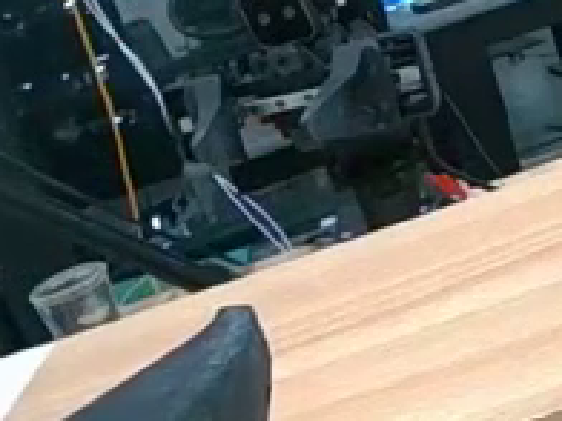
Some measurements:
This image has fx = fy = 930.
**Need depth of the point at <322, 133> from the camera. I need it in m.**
0.557

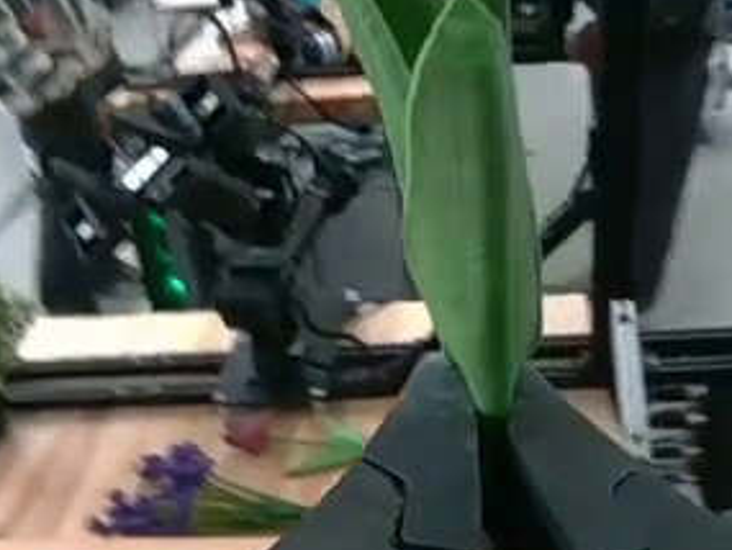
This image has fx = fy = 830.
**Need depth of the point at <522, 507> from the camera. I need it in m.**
0.079

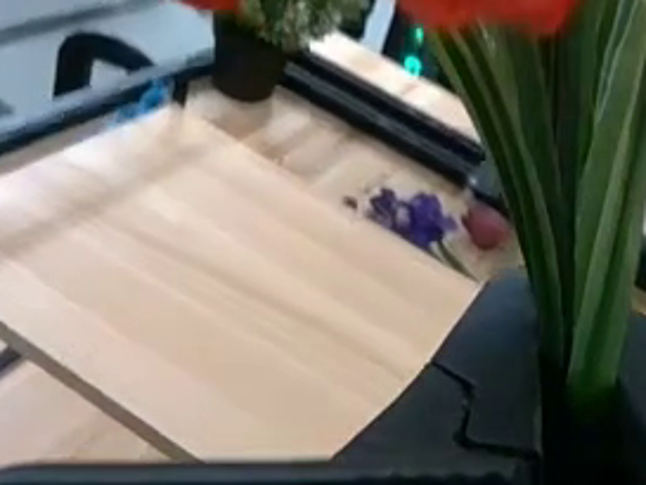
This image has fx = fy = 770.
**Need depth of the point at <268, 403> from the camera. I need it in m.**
0.367

